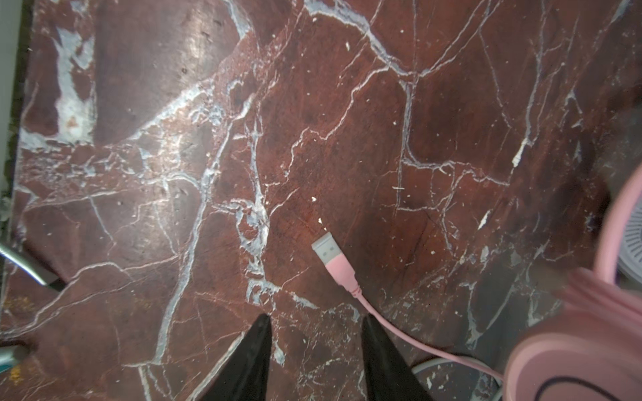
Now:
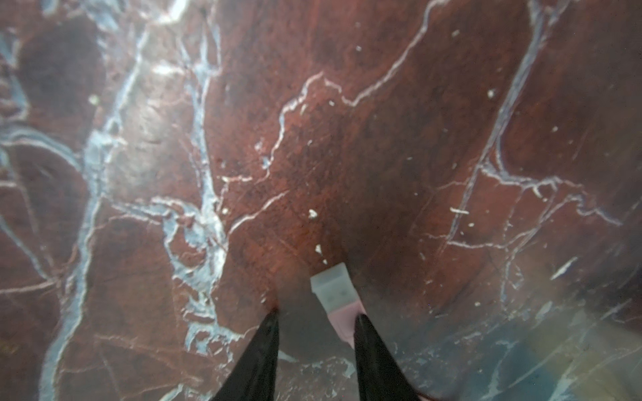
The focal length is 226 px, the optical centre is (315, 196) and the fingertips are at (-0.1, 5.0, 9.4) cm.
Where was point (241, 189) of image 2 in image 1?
[275, 189]
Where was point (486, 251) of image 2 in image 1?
[424, 212]
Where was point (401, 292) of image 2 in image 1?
[377, 246]
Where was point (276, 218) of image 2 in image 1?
[294, 204]
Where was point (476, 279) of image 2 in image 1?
[425, 233]
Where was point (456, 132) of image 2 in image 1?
[382, 144]
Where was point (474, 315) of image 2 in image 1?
[434, 261]
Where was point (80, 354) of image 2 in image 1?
[185, 307]
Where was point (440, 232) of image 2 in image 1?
[391, 202]
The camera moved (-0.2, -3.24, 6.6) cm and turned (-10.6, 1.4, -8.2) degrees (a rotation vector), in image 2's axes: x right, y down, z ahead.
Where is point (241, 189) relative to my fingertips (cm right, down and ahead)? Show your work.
Match in image 1: (275, 189)
Lens distortion: small
Without the rotation = (275, 189) rotated by (10.6, -1.4, 8.2) degrees = (273, 140)
Disparity in y = 140 − 189 = -49 px
Pixels from centre = 140 − 196 = -56 px
Depth = (focal length × move down − pixels from centre × move ahead) / disparity = (226 × (-3.24) − (-56) × 6.6) / (-49) = (-732.24 − (-369.6)) / (-49) = -362.64 / (-49) = 7.4 cm
Right of the camera = (x − centre x) × depth / focal length = (241 − 315) × 7.4 / 226 = -2.4 cm
Down from the camera = (y − centre y) × depth / focal length = (189 − 196) × 7.4 / 226 = -0.2 cm
From the fingertips = (right, down, depth) − fingertips = (-2.4, -0.2, 7.4) − (-0.1, 5.0, 9.4) = (-2.3, -5.2, -2.0) cm
If I closed now, would that point be between the fingertips? no
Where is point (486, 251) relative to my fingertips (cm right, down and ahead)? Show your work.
Match in image 1: (424, 212)
Lens distortion: small
Without the rotation = (424, 212) rotated by (10.6, -1.4, 8.2) degrees = (417, 185)
Disparity in x = 417 − 486 = -69 px
Pixels from centre = 417 − 315 = 102 px
Depth = (focal length × move right − pixels from centre × move ahead) / disparity = (226 × (-0.2) − 102 × 6.6) / (-69) = (-45.2 − 673.2) / (-69) = -718.4 / (-69) = 10.4 cm
Right of the camera = (x − centre x) × depth / focal length = (486 − 315) × 10.4 / 226 = 7.9 cm
Down from the camera = (y − centre y) × depth / focal length = (251 − 196) × 10.4 / 226 = 2.5 cm
From the fingertips = (right, down, depth) − fingertips = (7.9, 2.5, 10.4) − (-0.1, 5.0, 9.4) = (8.0, -2.5, 1.0) cm
If I closed now, would that point be between the fingertips? no
